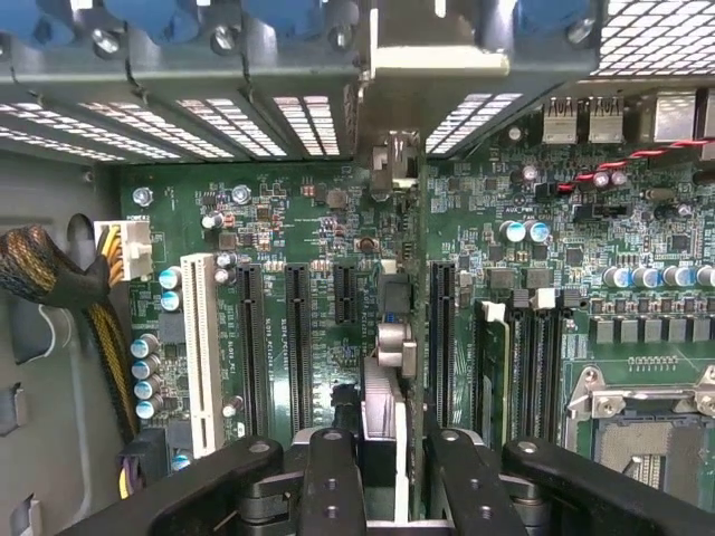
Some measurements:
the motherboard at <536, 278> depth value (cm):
18.5
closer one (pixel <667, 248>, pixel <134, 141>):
pixel <134, 141>
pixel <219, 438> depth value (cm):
18.9
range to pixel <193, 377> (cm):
18.1
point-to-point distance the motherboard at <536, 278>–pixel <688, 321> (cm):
6.9
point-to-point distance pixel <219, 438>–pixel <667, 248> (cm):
21.0
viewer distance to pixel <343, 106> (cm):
10.0
